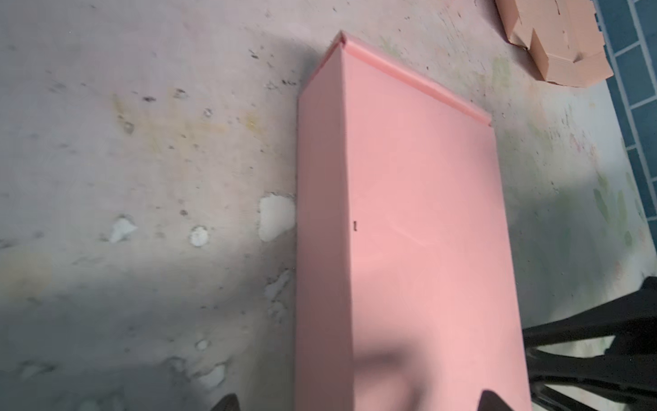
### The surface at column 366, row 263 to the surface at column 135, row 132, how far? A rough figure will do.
0.09 m.

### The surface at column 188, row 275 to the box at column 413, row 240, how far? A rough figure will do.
0.08 m.

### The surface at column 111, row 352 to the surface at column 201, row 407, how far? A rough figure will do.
0.03 m.

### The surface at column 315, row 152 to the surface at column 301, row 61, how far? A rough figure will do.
0.06 m.

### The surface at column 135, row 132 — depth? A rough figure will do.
0.12 m.

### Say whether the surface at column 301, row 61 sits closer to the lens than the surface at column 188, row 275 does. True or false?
False.

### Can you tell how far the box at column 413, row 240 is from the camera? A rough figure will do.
0.11 m.

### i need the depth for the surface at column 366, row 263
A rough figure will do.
0.10 m.

